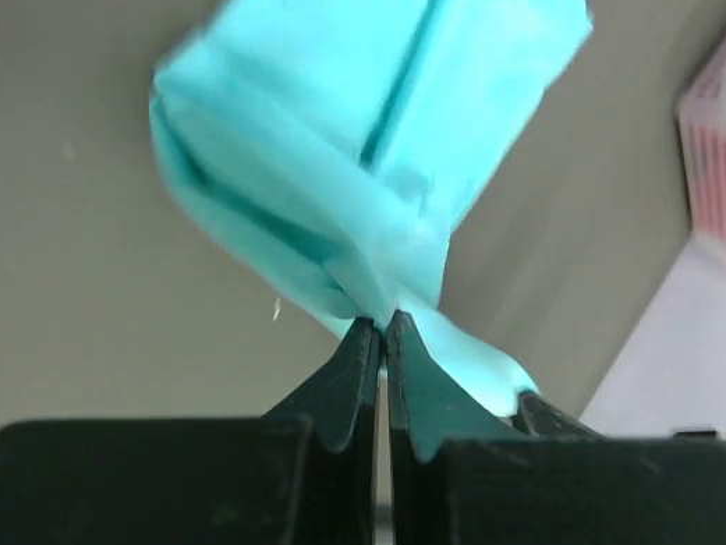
Let me know whether point (181,317) is farther from the camera than 10 cm.
1: No
2: Yes
=> 2
quick check: point (442,213) or point (149,445) closer to cam?
1: point (149,445)
2: point (442,213)
=> 1
Check whether the distance from the camera to the teal cloth at (372,114) exceeds 21 cm.
1: Yes
2: No
=> 1
